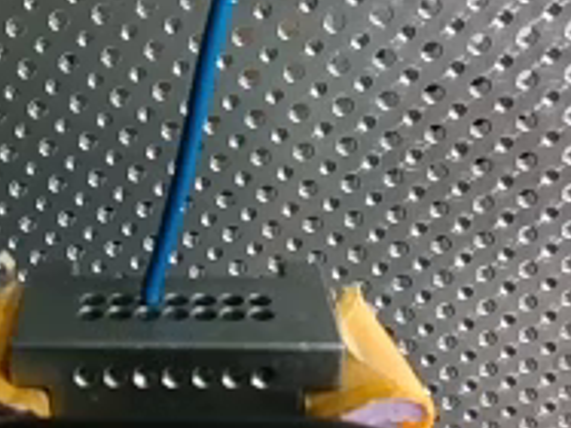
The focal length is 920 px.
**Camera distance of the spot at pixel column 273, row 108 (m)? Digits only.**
0.425

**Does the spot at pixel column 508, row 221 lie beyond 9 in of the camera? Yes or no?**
Yes.

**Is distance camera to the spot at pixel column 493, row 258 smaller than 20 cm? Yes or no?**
No.

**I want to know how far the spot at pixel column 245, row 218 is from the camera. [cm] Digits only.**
45.6

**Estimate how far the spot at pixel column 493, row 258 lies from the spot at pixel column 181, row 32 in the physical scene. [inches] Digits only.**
7.5

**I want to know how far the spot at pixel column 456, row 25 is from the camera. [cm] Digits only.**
41.4

